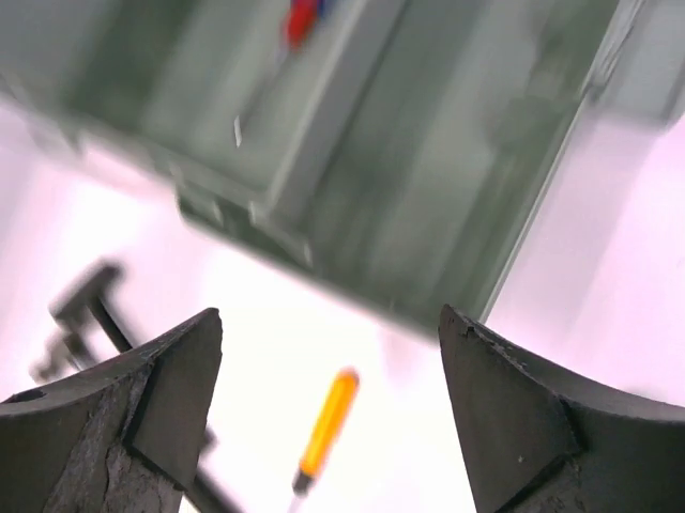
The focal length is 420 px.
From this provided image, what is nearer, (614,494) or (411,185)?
(614,494)

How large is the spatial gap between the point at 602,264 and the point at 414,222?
0.480ft

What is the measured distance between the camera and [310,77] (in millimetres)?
243

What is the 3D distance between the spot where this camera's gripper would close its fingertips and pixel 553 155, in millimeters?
170

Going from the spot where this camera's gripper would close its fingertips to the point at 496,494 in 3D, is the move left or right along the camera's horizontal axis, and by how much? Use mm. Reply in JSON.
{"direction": "right", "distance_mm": 40}

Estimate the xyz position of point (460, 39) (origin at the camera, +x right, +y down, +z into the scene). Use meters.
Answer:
(0.105, -0.196, 0.368)

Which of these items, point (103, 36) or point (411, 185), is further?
point (411, 185)

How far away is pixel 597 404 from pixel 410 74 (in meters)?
0.356

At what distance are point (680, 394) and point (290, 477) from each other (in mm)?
297

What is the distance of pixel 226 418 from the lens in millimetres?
360

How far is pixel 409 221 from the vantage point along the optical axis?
1.159 ft

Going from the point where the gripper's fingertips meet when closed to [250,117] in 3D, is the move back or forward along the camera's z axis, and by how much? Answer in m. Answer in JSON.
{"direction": "forward", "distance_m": 0.099}

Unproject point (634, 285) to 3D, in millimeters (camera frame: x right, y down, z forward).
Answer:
(219, 19, 311)

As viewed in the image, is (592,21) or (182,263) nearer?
(592,21)

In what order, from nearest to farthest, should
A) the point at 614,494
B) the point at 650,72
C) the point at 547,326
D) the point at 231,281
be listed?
the point at 614,494
the point at 650,72
the point at 547,326
the point at 231,281

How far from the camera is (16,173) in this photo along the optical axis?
45.6 cm

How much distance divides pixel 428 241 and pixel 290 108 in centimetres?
16.3

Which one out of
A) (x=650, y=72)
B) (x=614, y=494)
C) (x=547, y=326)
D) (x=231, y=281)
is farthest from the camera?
(x=231, y=281)

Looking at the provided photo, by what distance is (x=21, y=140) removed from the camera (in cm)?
46.3

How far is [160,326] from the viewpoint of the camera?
0.388 metres

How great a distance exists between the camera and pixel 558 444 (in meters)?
0.071

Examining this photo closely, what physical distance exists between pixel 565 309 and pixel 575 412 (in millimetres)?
285

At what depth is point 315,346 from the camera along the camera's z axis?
0.354 m

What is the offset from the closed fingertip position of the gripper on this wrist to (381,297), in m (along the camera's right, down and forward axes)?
(0.036, 0.011, 0.198)

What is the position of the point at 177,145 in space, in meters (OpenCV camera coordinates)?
(-0.103, -0.071, 0.260)

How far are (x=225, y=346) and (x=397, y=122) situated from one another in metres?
0.250

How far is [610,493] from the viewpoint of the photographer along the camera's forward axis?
6.1cm
